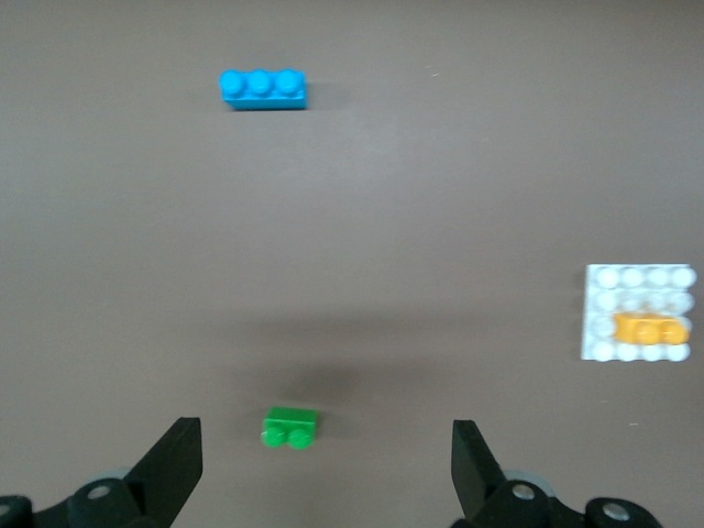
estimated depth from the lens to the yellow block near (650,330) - 51.2 centimeters
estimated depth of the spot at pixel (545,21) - 51.4 centimeters
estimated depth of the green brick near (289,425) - 53.5 centimeters
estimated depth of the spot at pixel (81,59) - 51.8 centimeters
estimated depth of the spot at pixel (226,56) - 51.8 centimeters
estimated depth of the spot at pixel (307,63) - 52.0 centimeters
